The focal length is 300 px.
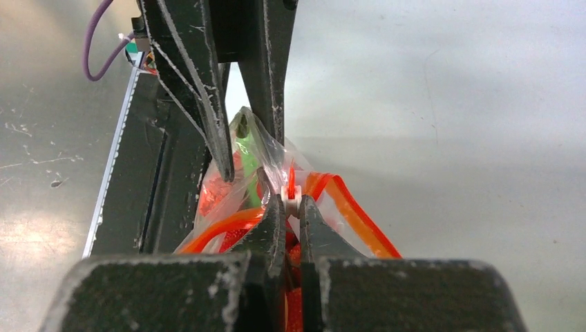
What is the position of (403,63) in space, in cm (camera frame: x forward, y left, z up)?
(46.2, -16.9, 16.1)

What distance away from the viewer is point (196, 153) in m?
0.41

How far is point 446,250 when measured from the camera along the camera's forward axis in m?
0.38

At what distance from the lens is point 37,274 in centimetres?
35.0

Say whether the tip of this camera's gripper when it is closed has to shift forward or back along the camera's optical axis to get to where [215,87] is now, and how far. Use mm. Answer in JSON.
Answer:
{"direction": "back", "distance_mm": 19}

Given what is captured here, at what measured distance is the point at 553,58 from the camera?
47.6 cm

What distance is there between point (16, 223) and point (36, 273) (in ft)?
0.23

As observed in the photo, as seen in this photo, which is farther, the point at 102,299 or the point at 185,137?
the point at 185,137

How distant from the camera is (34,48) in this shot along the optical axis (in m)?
0.45

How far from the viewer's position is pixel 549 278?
368 millimetres

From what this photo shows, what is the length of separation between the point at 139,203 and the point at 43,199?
12.3 cm

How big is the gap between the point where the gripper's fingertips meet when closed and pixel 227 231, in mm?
41

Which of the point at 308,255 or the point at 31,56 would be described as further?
the point at 31,56

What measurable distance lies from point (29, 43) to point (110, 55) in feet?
0.44

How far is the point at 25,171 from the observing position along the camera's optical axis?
38.8cm

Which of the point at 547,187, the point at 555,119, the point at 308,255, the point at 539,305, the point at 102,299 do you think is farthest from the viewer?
the point at 555,119

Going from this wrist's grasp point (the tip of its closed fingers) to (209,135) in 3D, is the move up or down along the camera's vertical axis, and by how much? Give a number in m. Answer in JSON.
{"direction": "up", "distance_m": 0.033}

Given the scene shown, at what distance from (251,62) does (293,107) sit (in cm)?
27.9

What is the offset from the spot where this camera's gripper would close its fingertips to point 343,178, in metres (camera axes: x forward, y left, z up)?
(0.252, -0.066, 0.003)

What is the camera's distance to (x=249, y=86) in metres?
0.17

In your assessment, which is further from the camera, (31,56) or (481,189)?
(31,56)

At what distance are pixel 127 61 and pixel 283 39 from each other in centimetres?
41.1

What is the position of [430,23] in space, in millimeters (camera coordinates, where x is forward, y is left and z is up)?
(489, -224, 238)

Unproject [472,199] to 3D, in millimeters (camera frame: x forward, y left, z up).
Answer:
(397, -238, -43)

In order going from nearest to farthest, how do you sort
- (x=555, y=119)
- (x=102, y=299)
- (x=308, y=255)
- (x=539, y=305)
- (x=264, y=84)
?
1. (x=102, y=299)
2. (x=308, y=255)
3. (x=264, y=84)
4. (x=539, y=305)
5. (x=555, y=119)

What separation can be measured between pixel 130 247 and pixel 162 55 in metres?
0.29

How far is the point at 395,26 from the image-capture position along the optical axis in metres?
0.49
